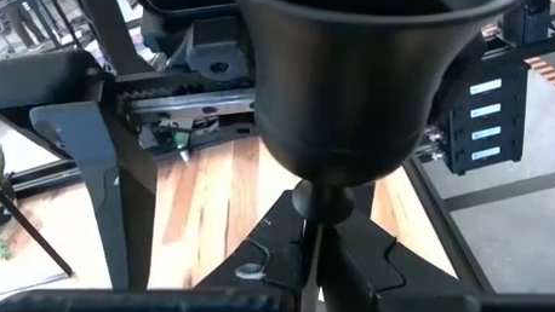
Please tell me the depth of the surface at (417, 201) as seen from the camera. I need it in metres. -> Approx. 0.450 m.
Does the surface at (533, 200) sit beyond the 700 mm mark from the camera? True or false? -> True.
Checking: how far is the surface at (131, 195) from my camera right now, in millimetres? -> Approx. 150 mm.
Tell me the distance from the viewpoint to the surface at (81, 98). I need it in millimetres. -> Approx. 149 mm.
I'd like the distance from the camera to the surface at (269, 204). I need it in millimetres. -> Approx. 518 mm.
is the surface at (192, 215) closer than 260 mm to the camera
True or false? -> False.
